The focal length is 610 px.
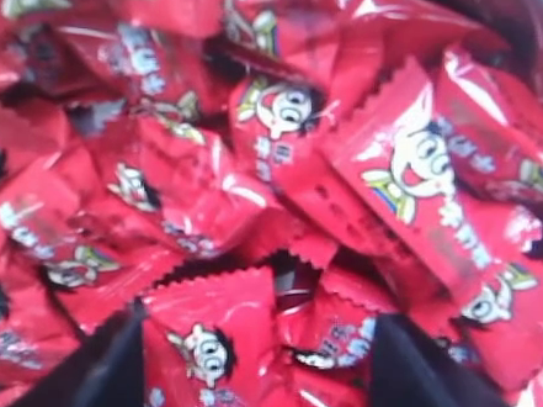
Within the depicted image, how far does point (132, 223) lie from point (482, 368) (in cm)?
7.9

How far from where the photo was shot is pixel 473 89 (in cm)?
10.2

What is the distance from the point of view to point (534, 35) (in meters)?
0.099

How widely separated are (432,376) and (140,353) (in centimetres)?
5.1

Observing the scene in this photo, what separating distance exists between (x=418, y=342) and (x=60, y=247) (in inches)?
2.74

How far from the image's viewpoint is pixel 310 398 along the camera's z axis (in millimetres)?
135

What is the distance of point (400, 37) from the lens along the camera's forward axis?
0.104 metres

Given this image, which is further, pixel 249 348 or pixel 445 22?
pixel 249 348

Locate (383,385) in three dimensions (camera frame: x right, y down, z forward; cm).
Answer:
(2.0, 3.2, 10.9)

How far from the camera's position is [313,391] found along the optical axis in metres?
0.135

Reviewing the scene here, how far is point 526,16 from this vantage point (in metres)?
0.097

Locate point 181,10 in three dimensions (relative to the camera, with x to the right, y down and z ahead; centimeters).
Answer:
(-1.4, -3.1, 9.6)

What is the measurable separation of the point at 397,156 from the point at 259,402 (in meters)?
0.063

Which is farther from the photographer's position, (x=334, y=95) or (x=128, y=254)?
(x=128, y=254)

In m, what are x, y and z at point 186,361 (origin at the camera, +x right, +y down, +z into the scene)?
(-0.018, 0.033, 0.129)

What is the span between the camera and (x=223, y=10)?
99 millimetres

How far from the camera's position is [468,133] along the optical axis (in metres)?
0.104

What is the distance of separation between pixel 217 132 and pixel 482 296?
0.059 m

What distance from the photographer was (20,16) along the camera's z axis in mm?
92
